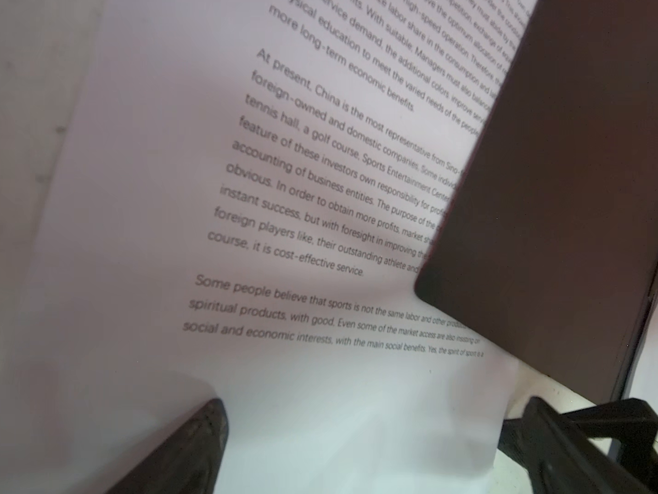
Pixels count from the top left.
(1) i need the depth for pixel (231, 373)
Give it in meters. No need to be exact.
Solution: Its depth is about 0.10 meters.
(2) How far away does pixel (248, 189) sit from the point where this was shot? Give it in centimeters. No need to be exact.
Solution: I'd say 10 centimeters.
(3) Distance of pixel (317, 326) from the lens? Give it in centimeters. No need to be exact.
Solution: It's roughly 11 centimeters from the lens.
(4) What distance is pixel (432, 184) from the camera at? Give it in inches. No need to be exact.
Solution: Around 5 inches.
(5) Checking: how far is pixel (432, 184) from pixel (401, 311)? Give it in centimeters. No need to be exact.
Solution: Close to 5 centimeters.
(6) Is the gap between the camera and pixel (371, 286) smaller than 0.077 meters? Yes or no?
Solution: No
